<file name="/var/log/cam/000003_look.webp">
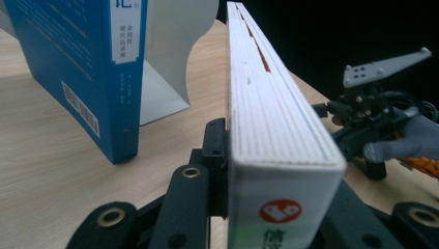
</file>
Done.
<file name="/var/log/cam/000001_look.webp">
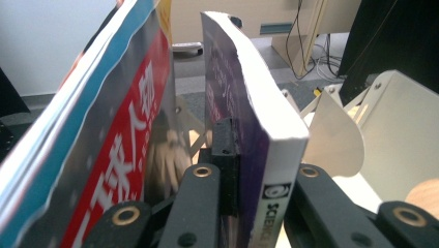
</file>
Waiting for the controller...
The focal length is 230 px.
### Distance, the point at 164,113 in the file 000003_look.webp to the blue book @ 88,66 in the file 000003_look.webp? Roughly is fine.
14cm

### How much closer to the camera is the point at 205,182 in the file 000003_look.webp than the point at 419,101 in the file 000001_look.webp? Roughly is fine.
20cm

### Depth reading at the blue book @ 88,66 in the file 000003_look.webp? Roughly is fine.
17cm

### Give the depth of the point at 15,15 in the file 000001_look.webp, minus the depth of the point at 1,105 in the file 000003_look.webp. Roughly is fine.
89cm

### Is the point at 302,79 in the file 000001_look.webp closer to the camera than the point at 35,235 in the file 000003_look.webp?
no

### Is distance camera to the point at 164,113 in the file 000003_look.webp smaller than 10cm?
no

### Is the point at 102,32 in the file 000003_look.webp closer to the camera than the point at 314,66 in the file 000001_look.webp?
yes

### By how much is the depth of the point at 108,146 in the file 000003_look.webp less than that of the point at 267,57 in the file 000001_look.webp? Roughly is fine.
172cm

